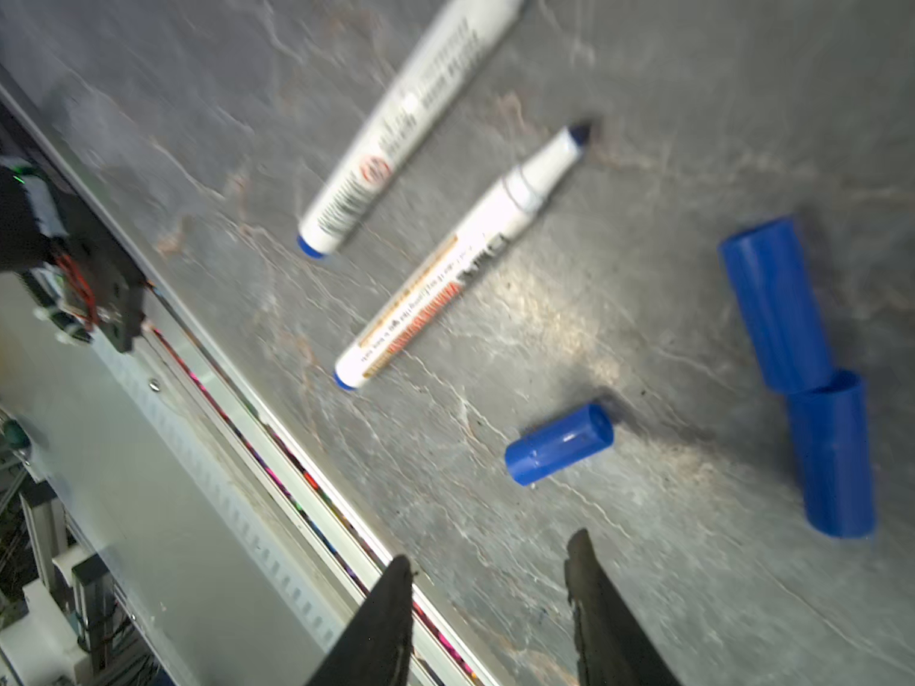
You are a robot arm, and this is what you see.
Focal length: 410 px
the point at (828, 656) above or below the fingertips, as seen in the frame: below
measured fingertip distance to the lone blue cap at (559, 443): 41 mm
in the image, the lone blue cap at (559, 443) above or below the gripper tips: above
